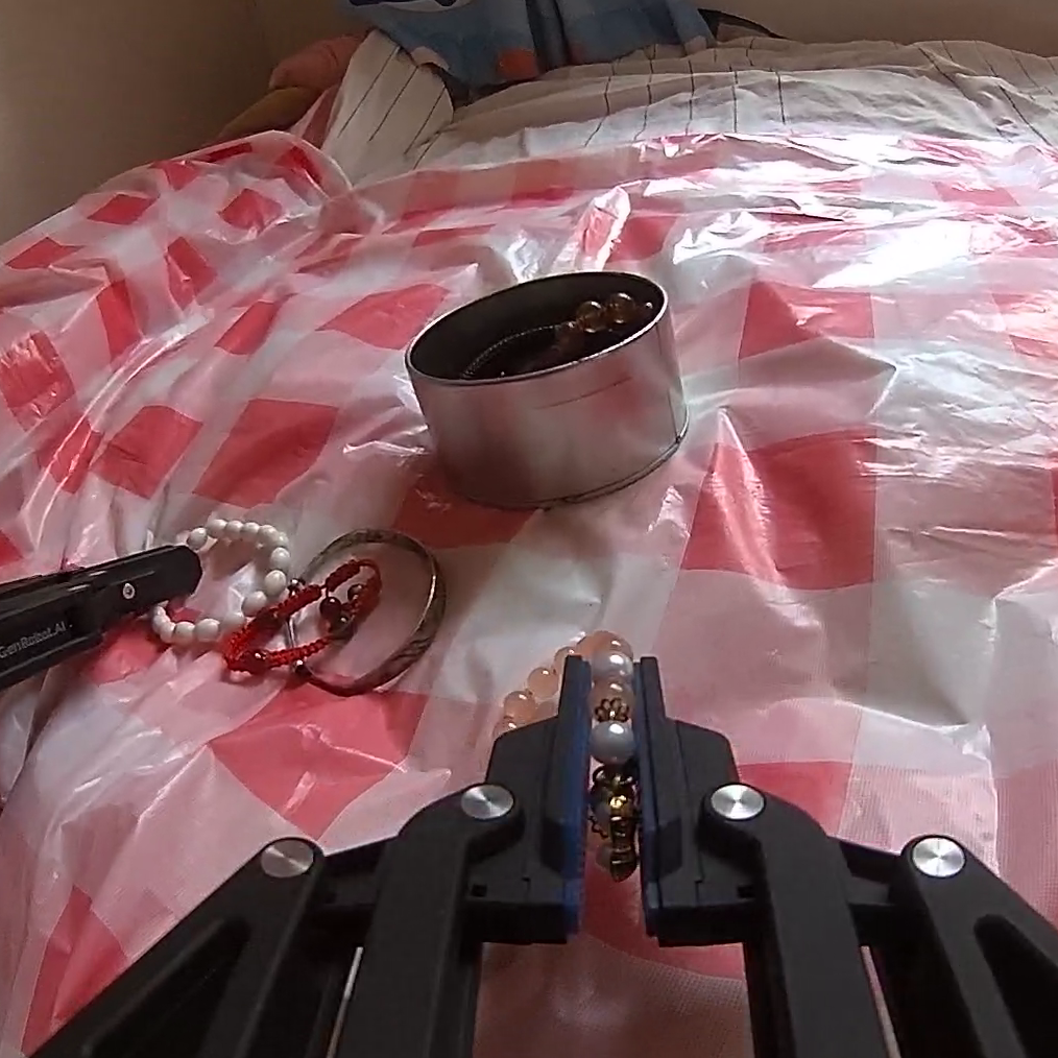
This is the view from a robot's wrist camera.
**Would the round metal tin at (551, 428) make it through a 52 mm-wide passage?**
Nope.

